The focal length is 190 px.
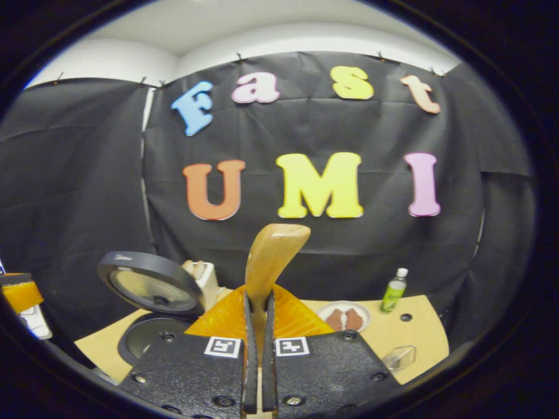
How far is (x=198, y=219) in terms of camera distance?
2.702ft

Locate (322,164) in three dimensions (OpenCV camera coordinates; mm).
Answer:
(183, -211, 743)

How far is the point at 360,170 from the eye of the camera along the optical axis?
715 mm

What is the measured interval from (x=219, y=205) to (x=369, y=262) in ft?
2.41

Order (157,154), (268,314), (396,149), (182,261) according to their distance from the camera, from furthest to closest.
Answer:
1. (182,261)
2. (157,154)
3. (396,149)
4. (268,314)

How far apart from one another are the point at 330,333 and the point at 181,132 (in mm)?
986

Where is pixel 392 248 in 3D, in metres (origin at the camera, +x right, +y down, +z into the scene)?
(0.505, 0.186, 0.699)

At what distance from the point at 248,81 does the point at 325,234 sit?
917 mm

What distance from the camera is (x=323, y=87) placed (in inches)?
27.39

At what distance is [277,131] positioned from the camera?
2.489ft

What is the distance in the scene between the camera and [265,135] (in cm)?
76.7

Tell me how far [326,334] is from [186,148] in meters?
0.94

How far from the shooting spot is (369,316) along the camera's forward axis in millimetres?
500

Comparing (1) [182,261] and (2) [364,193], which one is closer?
(2) [364,193]

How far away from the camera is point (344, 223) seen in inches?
29.19

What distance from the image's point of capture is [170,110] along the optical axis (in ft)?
2.39

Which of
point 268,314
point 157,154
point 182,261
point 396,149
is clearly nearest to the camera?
point 268,314

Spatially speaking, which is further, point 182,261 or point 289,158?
point 182,261

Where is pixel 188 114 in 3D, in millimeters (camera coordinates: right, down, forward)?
(-425, -536, 730)

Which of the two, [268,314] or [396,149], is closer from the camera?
[268,314]

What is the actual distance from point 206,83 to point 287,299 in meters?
1.10

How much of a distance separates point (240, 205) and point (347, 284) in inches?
25.14

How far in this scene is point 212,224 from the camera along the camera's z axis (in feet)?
2.71
